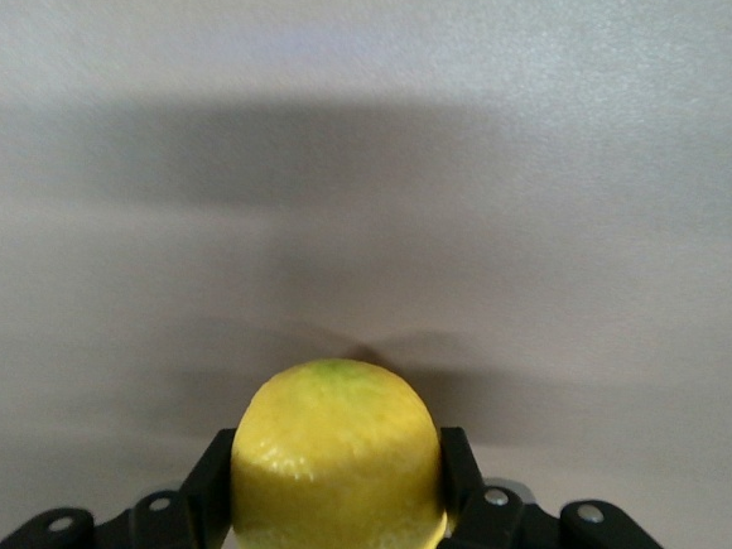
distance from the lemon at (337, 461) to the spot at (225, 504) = 37 millimeters
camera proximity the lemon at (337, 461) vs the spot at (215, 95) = The lemon at (337, 461)
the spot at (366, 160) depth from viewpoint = 150 millimeters
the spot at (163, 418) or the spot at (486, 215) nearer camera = The spot at (486, 215)
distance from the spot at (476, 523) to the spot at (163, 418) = 135 millimeters
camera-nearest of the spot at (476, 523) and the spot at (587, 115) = The spot at (476, 523)
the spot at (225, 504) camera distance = 135 millimeters
